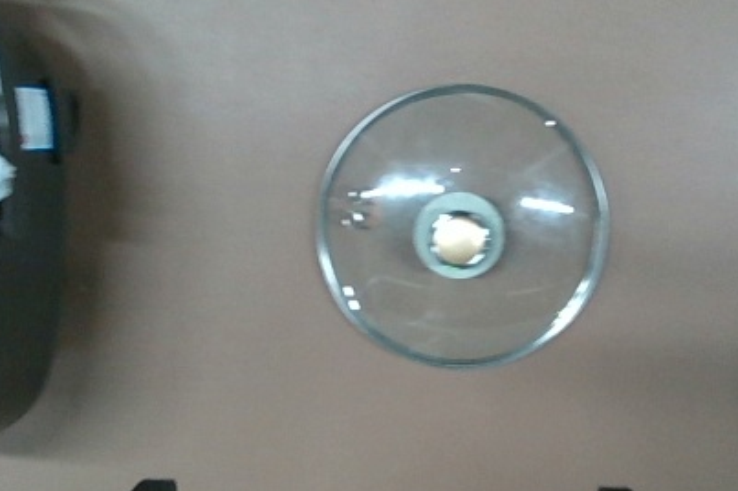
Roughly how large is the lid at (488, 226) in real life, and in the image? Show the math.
Physical span ~ 24.3 cm
Edges: (317, 226), (608, 226)
Span in the image = 608 - 317 = 291 px
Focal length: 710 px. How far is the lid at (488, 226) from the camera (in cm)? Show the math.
Depth = focal length * physical span / span in the image = 710 * 24.3 / 291 = 59.3 cm
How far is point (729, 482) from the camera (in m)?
0.623
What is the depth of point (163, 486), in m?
0.147
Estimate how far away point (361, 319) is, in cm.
60.9
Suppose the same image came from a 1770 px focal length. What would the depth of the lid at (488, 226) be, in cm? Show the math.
Depth = focal length * physical span / span in the image = 1770 * 24.3 / 291 = 147.8 cm
